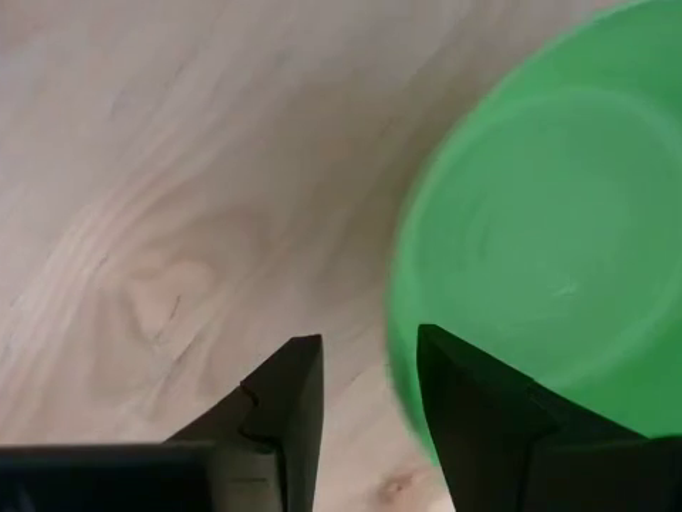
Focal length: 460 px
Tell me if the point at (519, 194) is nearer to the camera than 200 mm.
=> yes
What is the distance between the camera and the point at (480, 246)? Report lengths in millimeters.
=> Its depth is about 128 mm.
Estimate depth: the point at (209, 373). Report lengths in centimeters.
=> I'd say 14.1 cm.
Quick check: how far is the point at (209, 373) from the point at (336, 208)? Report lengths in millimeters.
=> Estimated: 65 mm.
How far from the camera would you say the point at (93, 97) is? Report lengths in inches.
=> The camera is 4.5 in from the point at (93, 97).
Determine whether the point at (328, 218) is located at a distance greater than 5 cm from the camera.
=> yes
